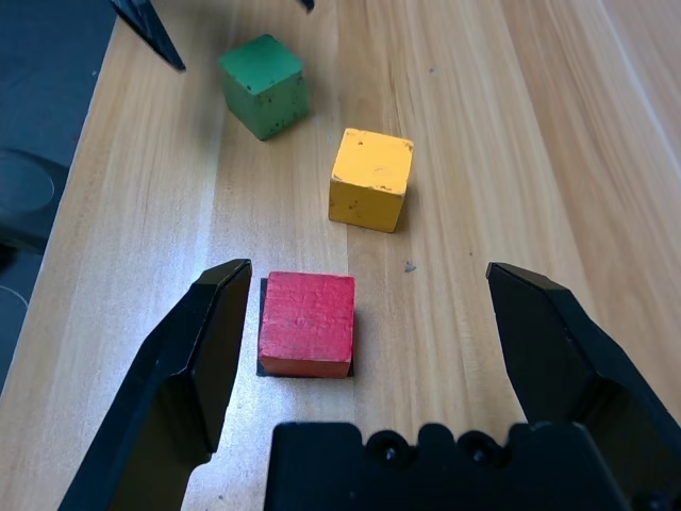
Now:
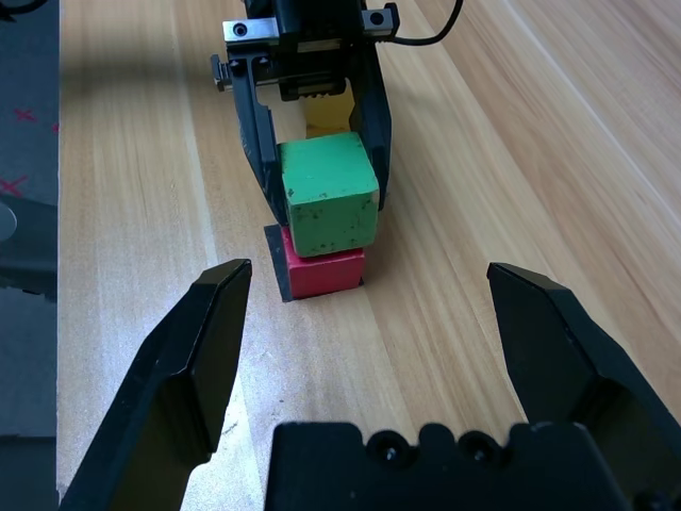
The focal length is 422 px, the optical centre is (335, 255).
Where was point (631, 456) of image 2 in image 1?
on the gripper
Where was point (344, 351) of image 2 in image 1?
hidden
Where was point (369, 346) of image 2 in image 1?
hidden
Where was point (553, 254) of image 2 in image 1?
hidden
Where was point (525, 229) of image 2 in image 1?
hidden
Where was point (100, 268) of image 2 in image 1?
[79, 284]
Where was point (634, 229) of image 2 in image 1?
out of view
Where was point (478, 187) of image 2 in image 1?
hidden
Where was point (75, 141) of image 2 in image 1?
[97, 135]
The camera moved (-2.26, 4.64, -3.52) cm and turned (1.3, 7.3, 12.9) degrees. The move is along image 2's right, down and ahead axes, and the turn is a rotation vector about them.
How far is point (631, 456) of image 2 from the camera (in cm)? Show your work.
Same point in image 1: it moves with the camera, so can't triangulate
Depth by eye ≈ 7.4 cm
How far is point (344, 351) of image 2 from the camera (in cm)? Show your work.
Same point in image 1: hidden, so can't triangulate
Depth by eye ≈ 22.5 cm
